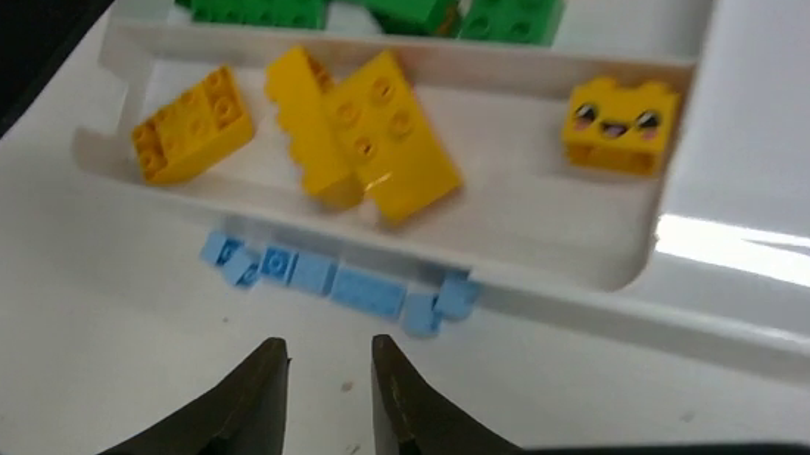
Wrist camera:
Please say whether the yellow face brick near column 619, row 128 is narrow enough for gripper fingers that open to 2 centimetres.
no
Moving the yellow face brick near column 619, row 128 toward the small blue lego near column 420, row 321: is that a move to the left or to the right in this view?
left
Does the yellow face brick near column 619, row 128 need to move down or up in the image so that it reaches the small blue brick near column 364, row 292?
down
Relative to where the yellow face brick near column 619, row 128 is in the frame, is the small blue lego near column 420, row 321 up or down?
down
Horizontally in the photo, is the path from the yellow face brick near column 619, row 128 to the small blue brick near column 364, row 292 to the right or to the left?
left
